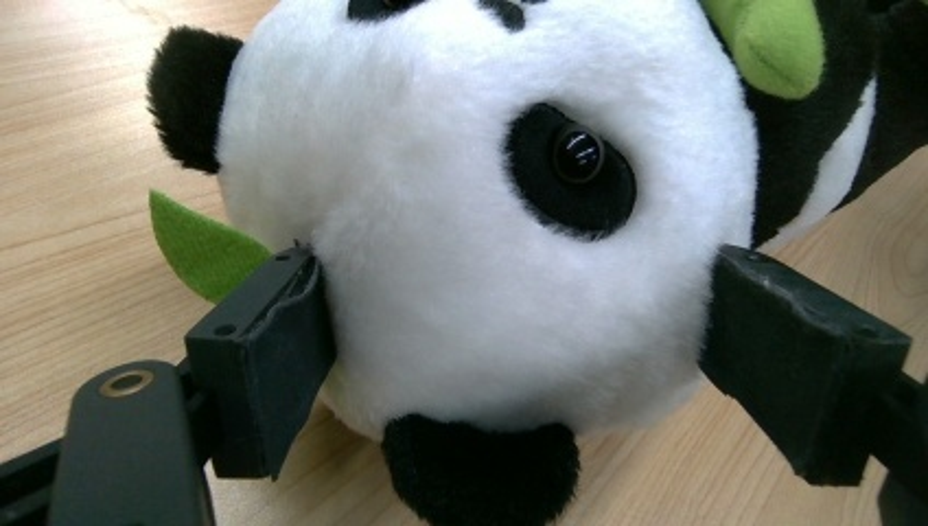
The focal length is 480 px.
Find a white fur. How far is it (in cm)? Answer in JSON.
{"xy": [517, 327], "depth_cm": 7.7}
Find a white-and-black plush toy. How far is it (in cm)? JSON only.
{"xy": [517, 156], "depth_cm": 7.5}
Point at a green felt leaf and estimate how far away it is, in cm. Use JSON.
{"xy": [211, 253], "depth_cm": 11.1}
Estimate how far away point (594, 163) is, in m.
0.076
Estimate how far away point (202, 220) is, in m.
0.107
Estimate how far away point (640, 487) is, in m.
0.145
